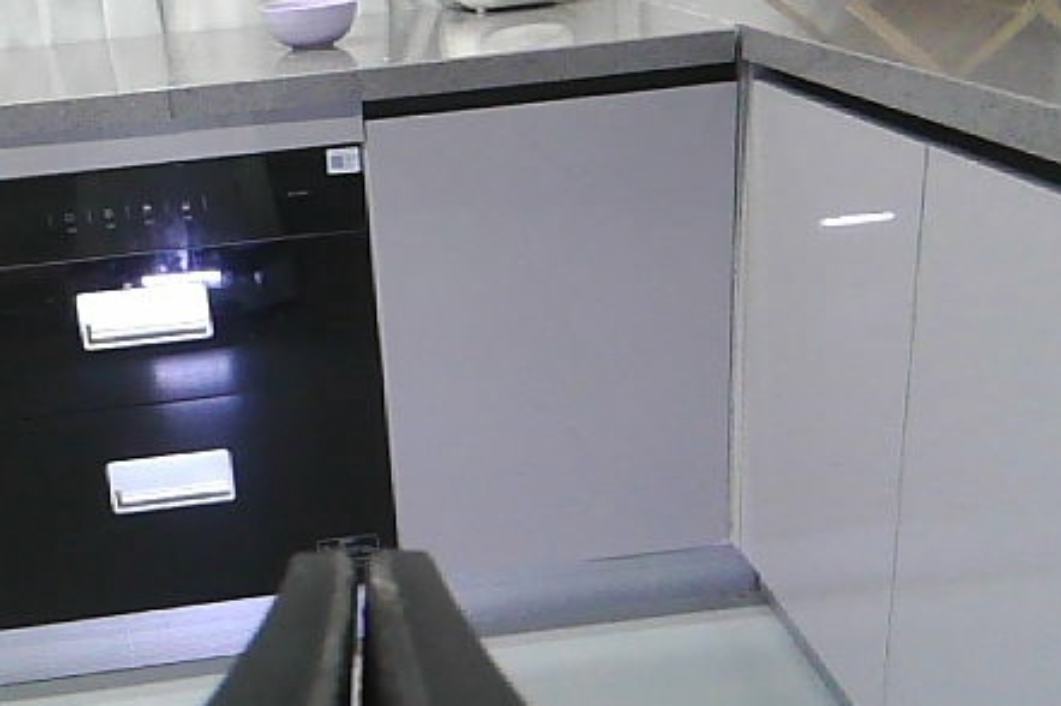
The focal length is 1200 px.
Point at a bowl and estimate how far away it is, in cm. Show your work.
Pixel: (313, 20)
Endpoints: (265, 22), (351, 22)
Size in the image = 351 − 265 = 86 px
Real size ≈ 11.5 cm
Depth = focal length × real size ÷ size in the image = 1200 × 11.5 ÷ 86 = 160.5 cm
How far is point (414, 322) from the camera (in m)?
1.56
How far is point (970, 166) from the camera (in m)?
0.99
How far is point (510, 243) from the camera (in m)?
1.52
